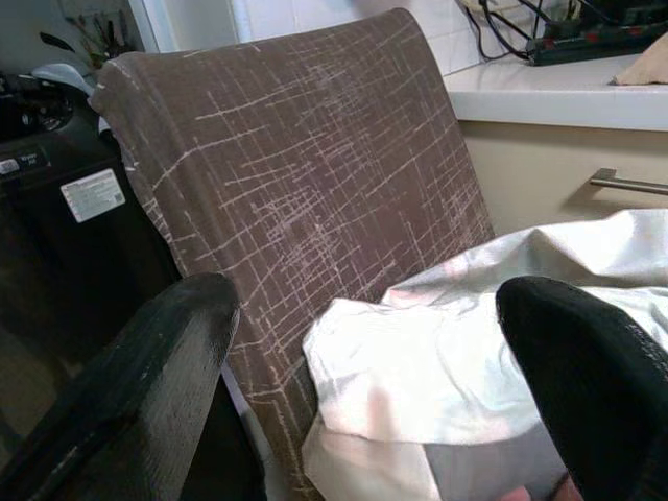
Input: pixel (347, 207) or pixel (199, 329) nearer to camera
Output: pixel (199, 329)
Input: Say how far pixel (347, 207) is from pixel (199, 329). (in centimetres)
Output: around 32.8 centimetres
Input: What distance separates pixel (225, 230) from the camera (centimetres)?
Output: around 31.4 centimetres
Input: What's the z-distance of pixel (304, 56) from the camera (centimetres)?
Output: around 39.0 centimetres
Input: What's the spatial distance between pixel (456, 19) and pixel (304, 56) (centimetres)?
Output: around 35.2 centimetres
